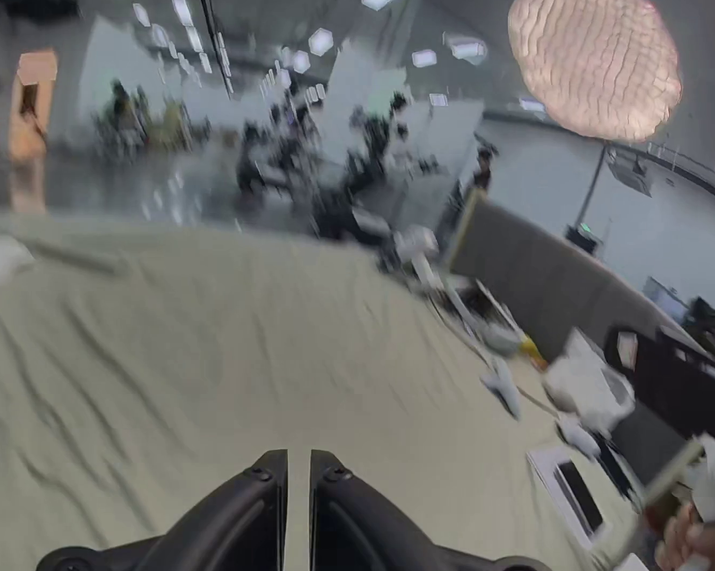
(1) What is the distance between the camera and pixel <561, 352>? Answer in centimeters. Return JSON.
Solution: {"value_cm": 79.6}
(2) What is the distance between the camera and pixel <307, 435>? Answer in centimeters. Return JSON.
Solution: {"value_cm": 32.4}
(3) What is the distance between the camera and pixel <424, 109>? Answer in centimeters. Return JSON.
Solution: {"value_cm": 332.7}
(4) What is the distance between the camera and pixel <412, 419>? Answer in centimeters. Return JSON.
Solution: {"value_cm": 42.0}
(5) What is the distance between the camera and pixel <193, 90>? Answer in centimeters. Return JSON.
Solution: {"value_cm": 477.9}
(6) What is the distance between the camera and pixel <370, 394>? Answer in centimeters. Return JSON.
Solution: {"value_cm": 43.4}
